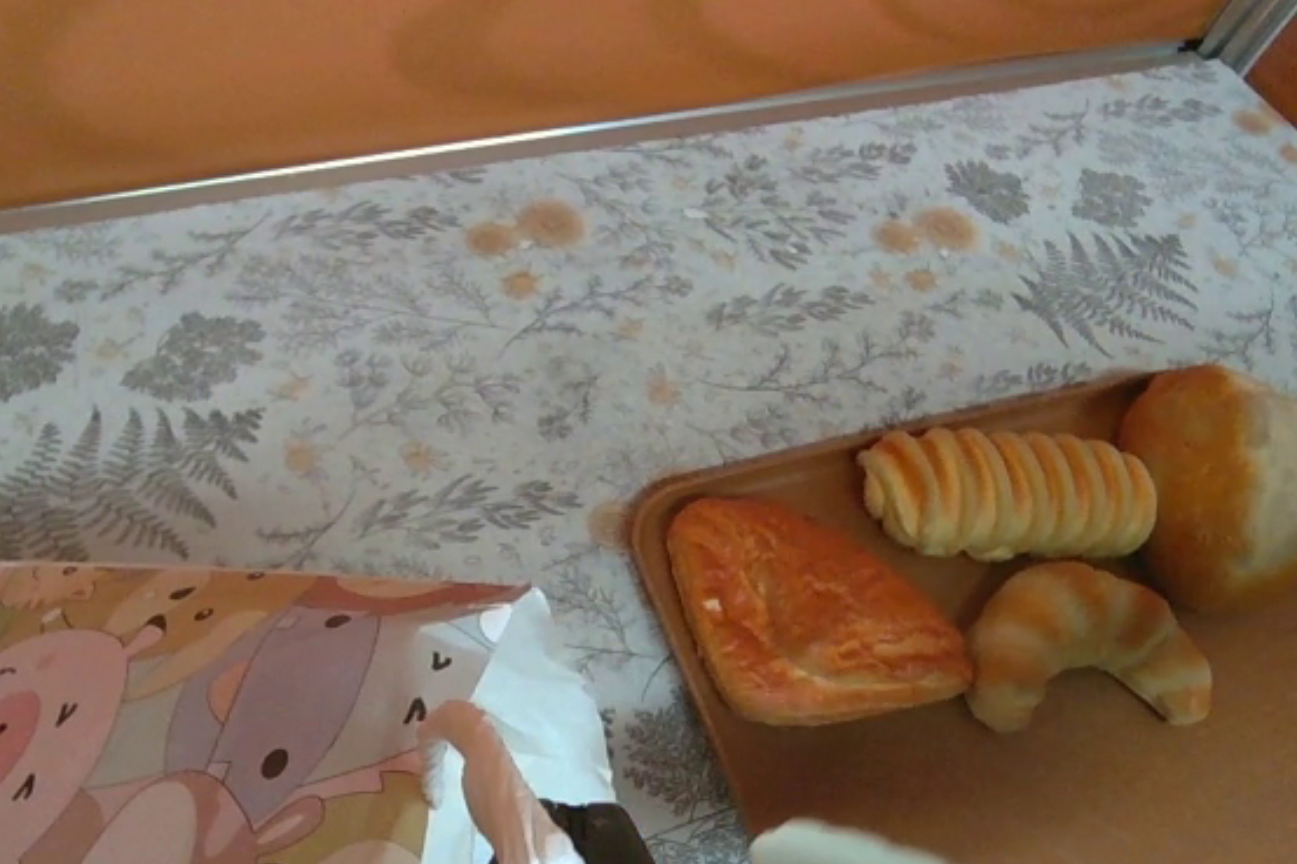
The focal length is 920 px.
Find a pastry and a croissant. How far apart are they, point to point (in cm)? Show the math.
Pastry: pixel (813, 638), depth ≈ 38.3 cm
Croissant: pixel (1061, 614), depth ≈ 40.3 cm
Gap across the image ≈ 11.7 cm
Depth gap = 40.3 - 38.3 = 2.0 cm
Total distance = √(gap across the image² + depth gap²) = √(11.7² + 2.0²) = 11.9 cm
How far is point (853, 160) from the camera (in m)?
0.615
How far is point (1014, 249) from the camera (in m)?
0.588
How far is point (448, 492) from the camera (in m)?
0.450
